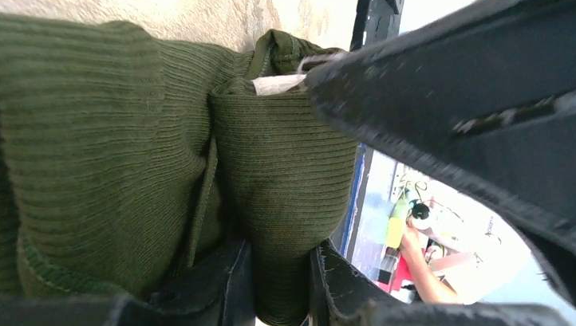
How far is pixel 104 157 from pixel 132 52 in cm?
2.1

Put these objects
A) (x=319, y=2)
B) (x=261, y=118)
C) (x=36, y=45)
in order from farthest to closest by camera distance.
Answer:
(x=319, y=2), (x=261, y=118), (x=36, y=45)

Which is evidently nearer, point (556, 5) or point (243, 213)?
point (556, 5)

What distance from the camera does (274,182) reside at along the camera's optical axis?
0.346 feet

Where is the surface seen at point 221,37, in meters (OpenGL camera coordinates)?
(-0.021, 0.040, -0.112)

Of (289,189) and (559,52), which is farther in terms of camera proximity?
(289,189)

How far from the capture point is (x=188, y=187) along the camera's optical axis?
9.8 cm

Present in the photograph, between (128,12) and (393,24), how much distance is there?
30.9 centimetres

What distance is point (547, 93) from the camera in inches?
2.54

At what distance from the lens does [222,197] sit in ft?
0.38

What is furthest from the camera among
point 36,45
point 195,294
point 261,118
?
point 261,118

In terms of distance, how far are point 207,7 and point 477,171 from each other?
0.282 ft

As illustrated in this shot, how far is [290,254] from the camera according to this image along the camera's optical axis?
0.10 m

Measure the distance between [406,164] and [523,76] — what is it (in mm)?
29

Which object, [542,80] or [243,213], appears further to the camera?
[243,213]

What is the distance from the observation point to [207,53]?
0.311 feet

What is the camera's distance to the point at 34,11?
6.3 cm

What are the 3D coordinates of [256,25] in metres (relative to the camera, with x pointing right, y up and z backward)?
(-0.012, 0.051, -0.129)

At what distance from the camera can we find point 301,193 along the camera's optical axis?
4.25 inches

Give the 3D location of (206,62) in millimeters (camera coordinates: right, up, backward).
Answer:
(-22, 27, -95)

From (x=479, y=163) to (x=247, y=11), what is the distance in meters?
0.09

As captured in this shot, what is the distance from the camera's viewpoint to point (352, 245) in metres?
0.36

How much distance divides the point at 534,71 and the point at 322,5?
5.47 inches
